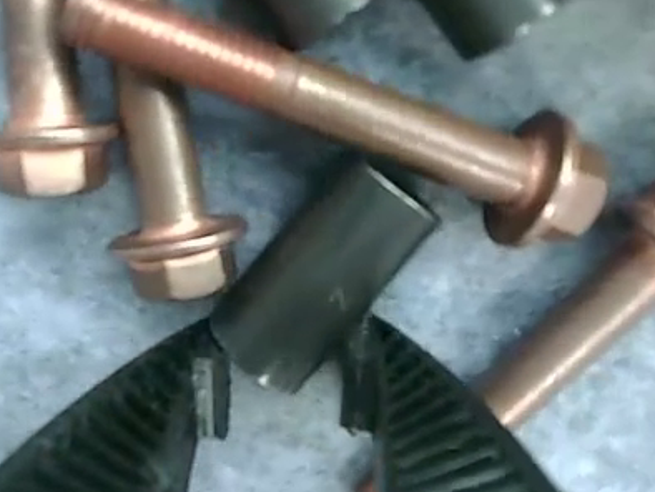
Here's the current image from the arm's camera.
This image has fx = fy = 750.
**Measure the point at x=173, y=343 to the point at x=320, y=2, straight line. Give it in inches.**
2.2 inches.

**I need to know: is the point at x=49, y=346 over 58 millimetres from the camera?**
Yes.

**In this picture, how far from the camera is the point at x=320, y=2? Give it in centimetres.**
9.3 centimetres.

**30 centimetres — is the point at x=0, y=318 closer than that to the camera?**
Yes.

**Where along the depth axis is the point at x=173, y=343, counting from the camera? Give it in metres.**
0.116 metres.

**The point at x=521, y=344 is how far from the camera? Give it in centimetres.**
12.2 centimetres.

